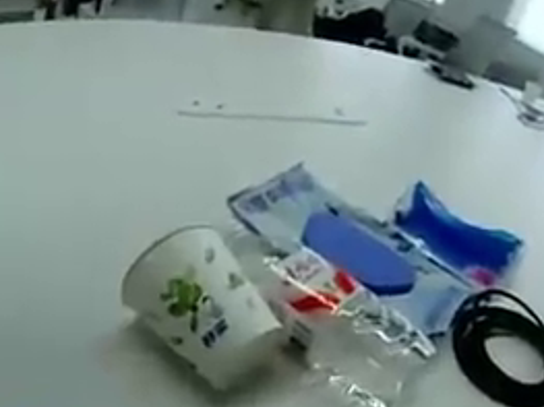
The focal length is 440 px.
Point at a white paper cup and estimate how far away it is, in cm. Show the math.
Pixel: (187, 286)
Opposite edges: (151, 247), (264, 360)
Span in the image = sqrt((264 - 151)^2 + (360 - 247)^2) = 160 px
Actual span: about 9.0 cm
Distance = focal length * actual span / span in the image = 440 * 9.0 / 160 = 24.8 cm
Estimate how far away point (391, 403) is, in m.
0.26
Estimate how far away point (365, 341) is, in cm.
25.9
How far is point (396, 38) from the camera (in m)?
2.57
